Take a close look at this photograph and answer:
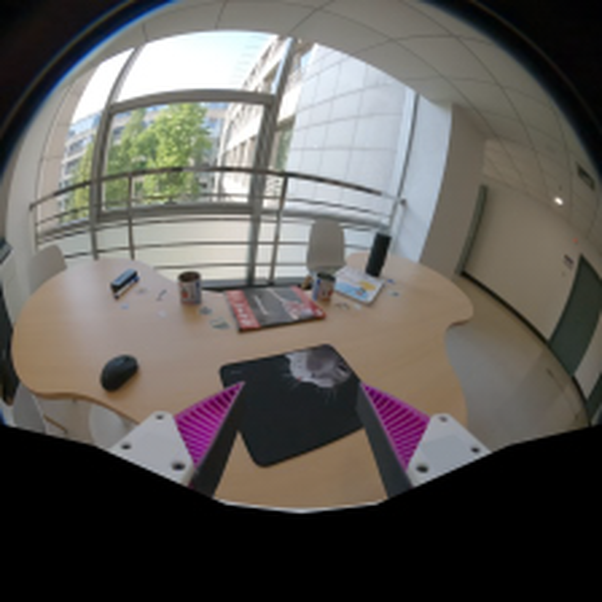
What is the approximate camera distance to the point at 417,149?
6.460ft

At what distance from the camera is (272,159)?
1772 mm

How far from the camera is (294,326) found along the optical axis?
2.179 ft

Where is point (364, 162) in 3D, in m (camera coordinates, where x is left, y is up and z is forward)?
(-0.675, 1.480, 2.155)

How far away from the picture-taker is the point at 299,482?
0.975ft

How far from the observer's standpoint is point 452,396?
0.493 m

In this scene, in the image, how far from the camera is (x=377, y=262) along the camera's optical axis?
1072mm

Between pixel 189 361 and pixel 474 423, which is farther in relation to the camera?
pixel 474 423

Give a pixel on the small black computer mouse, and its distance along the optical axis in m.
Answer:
[119,372], 0.358 m

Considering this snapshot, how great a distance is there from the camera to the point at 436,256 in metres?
2.339

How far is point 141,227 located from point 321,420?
6.396 feet

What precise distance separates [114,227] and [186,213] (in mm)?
692

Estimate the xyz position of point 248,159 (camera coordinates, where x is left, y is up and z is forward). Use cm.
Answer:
(44.4, 117.9, 168.9)

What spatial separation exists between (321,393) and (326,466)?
0.552ft

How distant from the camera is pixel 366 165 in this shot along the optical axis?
2.184 meters

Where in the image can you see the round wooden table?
[81,323]

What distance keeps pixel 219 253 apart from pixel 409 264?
5.094 feet

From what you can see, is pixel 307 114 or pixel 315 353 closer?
pixel 315 353

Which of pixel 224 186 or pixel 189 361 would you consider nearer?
pixel 189 361
